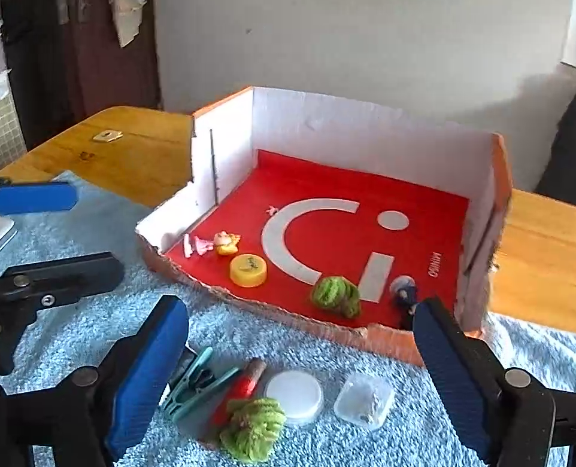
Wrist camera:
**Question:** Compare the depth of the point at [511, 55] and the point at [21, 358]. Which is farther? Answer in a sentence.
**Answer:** Between the point at [511, 55] and the point at [21, 358], the object deeper in the scene is the point at [511, 55].

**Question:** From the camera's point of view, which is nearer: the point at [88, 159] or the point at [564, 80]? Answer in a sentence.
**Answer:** Of the point at [88, 159] and the point at [564, 80], nearest the camera position is the point at [88, 159].

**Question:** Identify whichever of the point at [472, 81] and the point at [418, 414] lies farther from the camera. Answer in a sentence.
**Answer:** Looking at the point at [472, 81] and the point at [418, 414], the one further back is the point at [472, 81].

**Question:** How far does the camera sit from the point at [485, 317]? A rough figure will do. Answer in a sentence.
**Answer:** The point at [485, 317] appears at a camera distance of 0.20 m.

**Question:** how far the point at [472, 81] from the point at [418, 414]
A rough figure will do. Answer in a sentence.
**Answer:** A straight line from the point at [472, 81] to the point at [418, 414] would be 1.13 m long.

